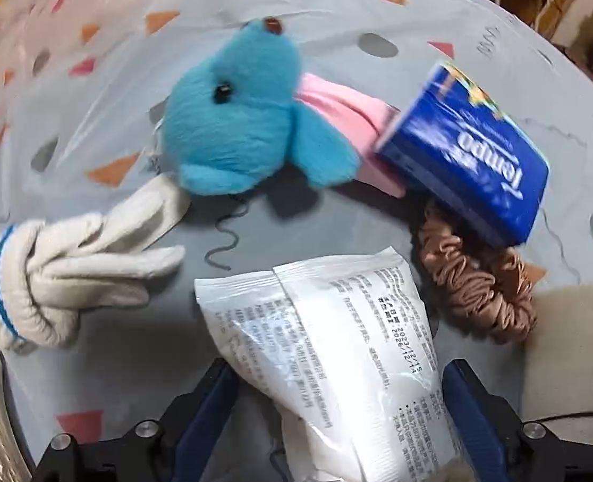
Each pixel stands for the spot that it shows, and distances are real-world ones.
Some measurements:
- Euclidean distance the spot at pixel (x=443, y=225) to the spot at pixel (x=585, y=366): 8.8 cm.
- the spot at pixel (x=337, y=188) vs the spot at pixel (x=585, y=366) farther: The spot at pixel (x=337, y=188).
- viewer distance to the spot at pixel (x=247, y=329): 9.6 cm.
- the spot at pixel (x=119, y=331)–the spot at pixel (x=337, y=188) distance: 12.7 cm.
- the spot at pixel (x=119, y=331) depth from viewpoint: 13.2 cm.
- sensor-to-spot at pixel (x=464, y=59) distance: 22.3 cm.
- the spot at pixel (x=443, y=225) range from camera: 13.0 cm.
